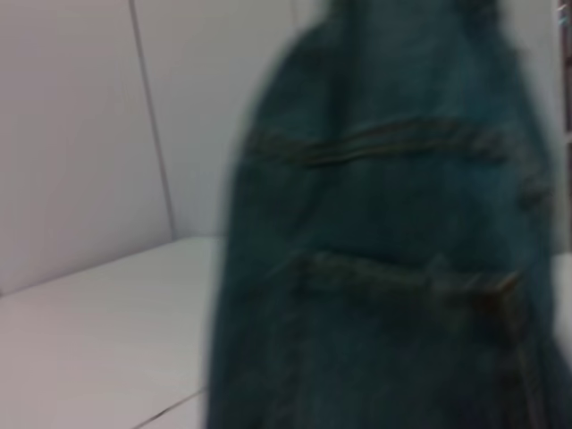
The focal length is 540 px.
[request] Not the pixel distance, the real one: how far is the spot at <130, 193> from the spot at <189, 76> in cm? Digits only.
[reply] 25.0
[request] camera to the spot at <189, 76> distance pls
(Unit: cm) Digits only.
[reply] 103.1
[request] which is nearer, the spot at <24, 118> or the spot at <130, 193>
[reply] spot at <24, 118>
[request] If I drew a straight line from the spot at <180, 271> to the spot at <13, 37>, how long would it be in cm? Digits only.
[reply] 46.6
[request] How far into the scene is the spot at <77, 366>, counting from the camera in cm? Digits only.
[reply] 53.6
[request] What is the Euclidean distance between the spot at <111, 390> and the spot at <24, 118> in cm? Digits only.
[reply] 59.7
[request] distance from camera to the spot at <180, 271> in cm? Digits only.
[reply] 84.3
